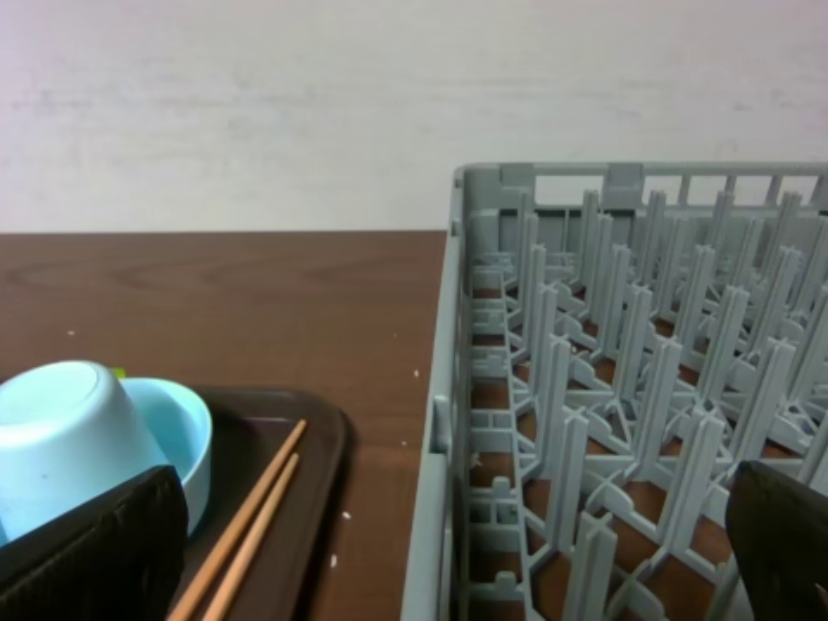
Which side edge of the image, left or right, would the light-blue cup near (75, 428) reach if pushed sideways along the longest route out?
right
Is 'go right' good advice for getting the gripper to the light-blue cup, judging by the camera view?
no
